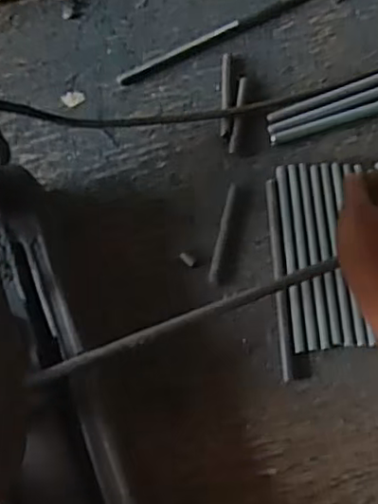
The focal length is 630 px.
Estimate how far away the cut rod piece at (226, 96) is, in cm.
72.1
